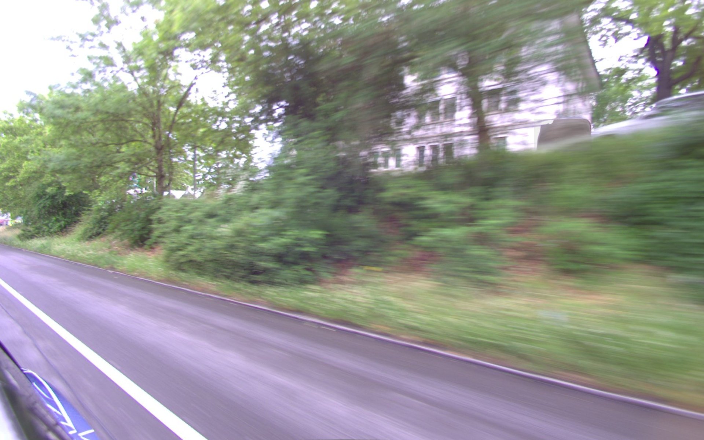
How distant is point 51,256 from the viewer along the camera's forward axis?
21.5 m

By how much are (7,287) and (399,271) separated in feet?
31.8

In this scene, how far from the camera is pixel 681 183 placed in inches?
226

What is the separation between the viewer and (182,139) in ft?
81.9

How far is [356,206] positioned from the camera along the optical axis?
35.5 feet

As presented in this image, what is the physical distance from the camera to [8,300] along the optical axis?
7498 mm

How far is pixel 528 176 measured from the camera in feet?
30.7

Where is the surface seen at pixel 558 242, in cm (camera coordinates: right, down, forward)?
(366, 40, 633)

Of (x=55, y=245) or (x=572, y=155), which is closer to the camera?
(x=572, y=155)

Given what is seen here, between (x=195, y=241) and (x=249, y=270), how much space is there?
309 centimetres

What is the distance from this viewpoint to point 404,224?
9.26 metres

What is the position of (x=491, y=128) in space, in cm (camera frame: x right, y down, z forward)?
(317, -193, 800)

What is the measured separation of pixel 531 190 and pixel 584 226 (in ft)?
12.4

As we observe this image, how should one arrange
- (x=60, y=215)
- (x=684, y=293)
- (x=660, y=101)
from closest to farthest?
(x=684, y=293) → (x=660, y=101) → (x=60, y=215)

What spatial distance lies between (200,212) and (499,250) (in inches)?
349

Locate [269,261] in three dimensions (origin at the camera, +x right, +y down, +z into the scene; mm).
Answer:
(-1849, 987, 8767)

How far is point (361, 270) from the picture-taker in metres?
7.88

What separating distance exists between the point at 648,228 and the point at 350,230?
5.50 meters

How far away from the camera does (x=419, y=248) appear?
7503 mm

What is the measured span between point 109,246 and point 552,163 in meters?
21.1

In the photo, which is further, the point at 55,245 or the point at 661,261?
the point at 55,245

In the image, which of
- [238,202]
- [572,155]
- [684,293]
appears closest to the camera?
[684,293]
